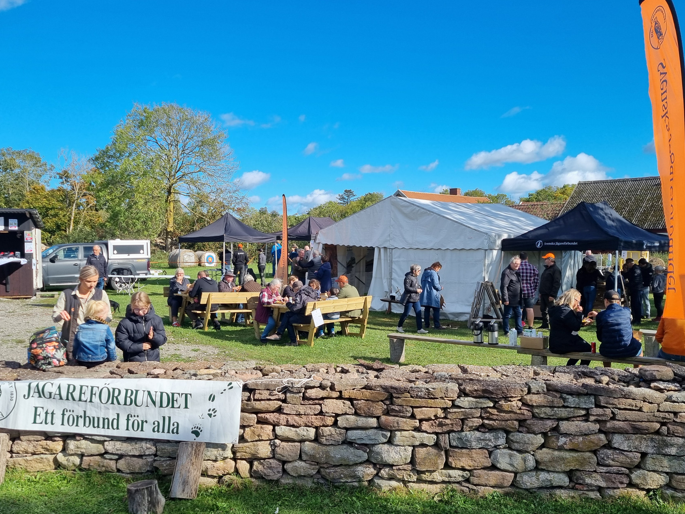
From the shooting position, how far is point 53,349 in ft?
15.6

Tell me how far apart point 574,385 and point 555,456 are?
21.4 inches

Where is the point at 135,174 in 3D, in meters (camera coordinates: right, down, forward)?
(-12.61, -5.06, 32.43)

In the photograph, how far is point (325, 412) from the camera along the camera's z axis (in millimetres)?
3993

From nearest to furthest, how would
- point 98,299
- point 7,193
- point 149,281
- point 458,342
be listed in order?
point 98,299 < point 458,342 < point 149,281 < point 7,193

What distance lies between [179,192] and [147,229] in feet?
12.0

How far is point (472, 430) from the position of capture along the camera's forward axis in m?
3.93

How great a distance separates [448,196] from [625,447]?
48.0ft

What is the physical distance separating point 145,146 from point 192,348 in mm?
28359

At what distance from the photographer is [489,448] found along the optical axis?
392cm

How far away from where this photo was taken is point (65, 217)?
36558 mm

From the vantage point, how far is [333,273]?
56.6ft

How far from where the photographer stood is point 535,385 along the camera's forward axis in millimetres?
3903

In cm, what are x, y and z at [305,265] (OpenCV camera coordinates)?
(-100, 24, 1421)

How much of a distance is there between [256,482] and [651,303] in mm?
14987

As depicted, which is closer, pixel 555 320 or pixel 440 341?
pixel 555 320

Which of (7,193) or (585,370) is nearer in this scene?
(585,370)

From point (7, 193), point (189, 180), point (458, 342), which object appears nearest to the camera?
point (458, 342)

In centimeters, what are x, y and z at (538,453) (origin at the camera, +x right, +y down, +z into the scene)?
(146, 146, 388)

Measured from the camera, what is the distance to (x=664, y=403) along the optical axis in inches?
151

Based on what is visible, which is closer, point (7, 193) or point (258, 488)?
point (258, 488)

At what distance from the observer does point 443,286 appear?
12.5m

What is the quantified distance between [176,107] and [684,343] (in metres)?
34.2
